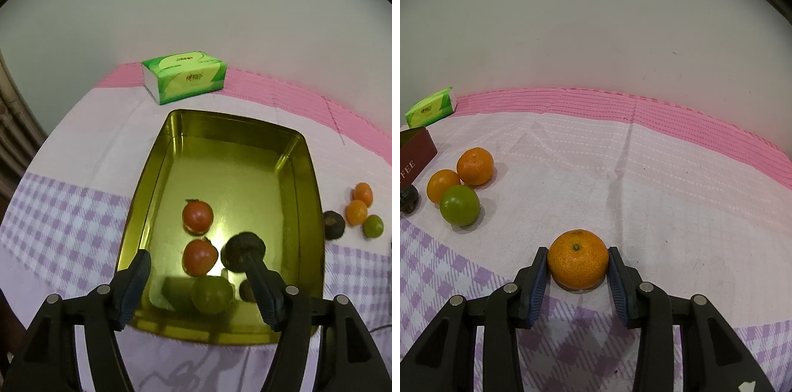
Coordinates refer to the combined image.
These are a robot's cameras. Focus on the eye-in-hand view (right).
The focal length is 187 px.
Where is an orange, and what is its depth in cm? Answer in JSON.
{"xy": [577, 259], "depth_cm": 10.0}
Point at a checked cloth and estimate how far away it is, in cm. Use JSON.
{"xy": [669, 181], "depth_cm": 17.3}
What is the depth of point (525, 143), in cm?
21.9
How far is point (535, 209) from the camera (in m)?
0.154
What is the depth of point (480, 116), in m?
0.295
